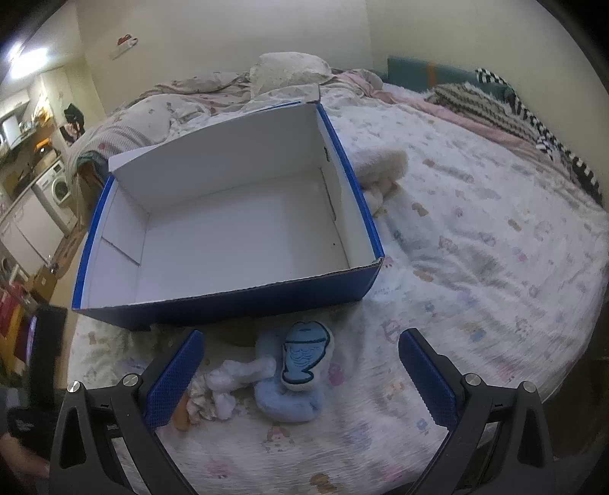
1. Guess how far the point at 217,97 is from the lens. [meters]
1.091 meters
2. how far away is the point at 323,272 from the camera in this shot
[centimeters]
28.3 centimeters
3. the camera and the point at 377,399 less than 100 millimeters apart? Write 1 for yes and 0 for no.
0
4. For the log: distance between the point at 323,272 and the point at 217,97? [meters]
1.412 meters
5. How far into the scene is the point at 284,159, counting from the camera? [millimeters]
327 millimeters
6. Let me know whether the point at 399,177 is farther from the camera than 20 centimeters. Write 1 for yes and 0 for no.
1
